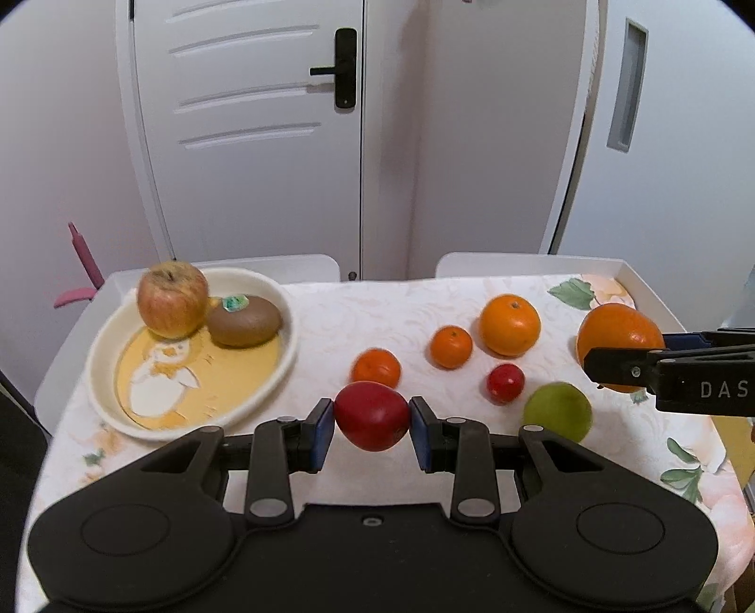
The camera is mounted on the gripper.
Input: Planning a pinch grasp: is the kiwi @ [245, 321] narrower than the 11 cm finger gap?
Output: Yes
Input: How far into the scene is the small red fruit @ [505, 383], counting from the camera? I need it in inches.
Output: Approximately 10.0 in.
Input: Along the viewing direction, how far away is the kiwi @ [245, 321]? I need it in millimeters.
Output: I'd estimate 275 mm.
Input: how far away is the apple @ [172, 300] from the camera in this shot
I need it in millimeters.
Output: Roughly 260 mm.
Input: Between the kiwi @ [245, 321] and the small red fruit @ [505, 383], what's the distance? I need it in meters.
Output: Straight line: 0.214 m.
